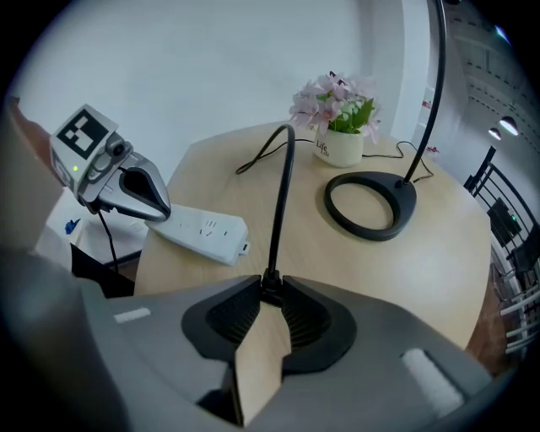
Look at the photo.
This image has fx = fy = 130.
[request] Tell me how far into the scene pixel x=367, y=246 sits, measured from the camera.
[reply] Around 14.6 cm.
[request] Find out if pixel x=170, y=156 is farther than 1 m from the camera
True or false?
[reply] False
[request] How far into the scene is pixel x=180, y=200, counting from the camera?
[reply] Its depth is about 25.5 cm.
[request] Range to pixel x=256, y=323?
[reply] Depth: 10.8 cm.
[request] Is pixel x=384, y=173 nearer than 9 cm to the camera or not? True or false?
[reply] False
